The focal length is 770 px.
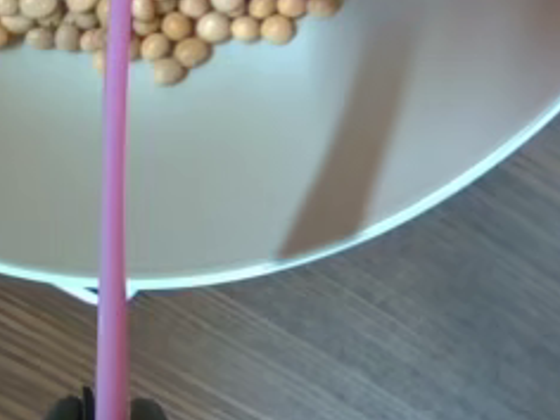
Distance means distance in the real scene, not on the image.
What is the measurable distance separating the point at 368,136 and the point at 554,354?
16.2 centimetres

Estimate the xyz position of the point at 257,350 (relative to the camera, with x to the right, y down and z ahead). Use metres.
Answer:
(-0.009, 0.047, 0.271)

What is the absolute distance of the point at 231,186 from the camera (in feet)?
0.485

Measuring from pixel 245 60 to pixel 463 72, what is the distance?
53mm

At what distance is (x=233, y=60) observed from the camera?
0.171 metres

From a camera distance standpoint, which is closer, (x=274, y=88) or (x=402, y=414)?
(x=274, y=88)

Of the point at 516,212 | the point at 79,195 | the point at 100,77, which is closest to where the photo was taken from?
the point at 79,195

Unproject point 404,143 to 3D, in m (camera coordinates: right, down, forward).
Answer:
(0.020, -0.011, 0.134)

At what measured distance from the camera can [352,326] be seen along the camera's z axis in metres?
0.267

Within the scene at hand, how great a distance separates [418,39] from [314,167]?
30 mm

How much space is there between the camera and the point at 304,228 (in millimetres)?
133

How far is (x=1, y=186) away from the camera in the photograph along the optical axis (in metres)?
0.142

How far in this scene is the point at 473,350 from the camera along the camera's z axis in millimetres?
273

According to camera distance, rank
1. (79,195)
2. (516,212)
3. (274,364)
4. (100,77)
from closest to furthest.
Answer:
(79,195) → (100,77) → (516,212) → (274,364)

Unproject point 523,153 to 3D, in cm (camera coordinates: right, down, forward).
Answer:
(6.7, -1.7, 23.9)

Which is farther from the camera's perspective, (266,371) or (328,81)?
(266,371)

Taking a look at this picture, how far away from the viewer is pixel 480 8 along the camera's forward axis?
137 mm

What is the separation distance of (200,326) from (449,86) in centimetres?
15.4

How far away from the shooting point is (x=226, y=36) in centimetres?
17.0

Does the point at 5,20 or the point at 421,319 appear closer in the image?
the point at 5,20

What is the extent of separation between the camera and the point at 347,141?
144mm
